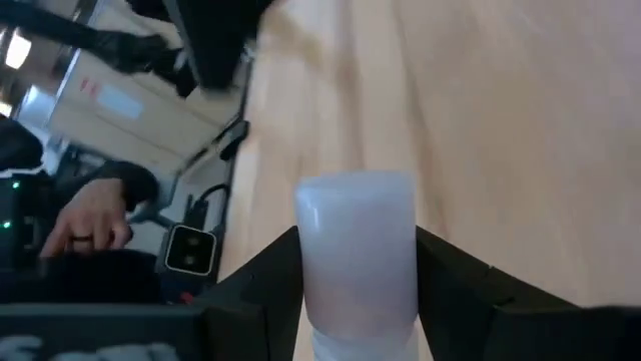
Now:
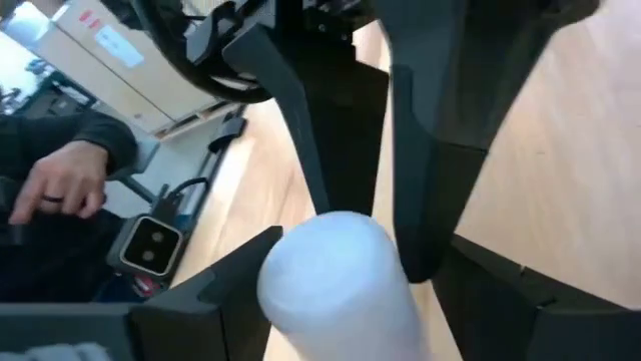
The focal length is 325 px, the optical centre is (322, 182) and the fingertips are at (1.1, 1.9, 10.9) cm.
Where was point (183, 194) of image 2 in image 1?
[208, 201]
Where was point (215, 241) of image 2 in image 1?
[246, 235]
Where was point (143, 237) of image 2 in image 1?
[181, 243]
